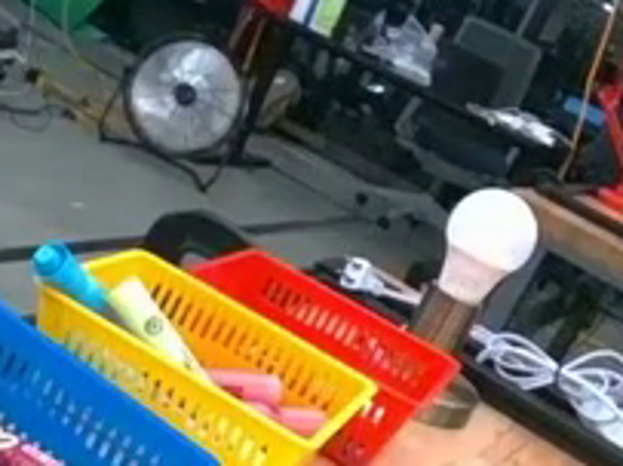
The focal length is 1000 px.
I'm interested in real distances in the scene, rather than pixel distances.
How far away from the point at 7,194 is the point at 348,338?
288.2 cm

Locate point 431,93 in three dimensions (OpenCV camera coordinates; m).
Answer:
(0.474, -0.551, 4.209)

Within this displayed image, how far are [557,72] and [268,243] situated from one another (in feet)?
4.566

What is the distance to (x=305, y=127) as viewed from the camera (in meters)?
5.079

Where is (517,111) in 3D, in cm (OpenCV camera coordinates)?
(80.0, -46.3, 411.3)

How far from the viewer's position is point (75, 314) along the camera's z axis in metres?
0.439

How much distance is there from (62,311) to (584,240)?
1653 millimetres

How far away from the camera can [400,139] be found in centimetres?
469.8

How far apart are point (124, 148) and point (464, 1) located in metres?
1.691

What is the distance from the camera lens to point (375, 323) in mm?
604

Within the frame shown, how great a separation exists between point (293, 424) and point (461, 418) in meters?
0.224

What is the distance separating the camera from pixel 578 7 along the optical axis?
4722 millimetres

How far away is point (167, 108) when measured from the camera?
4.209m

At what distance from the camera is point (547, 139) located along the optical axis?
3.962m

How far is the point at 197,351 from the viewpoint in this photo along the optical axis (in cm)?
53.6

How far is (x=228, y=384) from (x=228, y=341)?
0.160 feet

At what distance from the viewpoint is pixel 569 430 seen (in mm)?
730

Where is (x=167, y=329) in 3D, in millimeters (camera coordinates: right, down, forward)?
(-68, 46, 464)
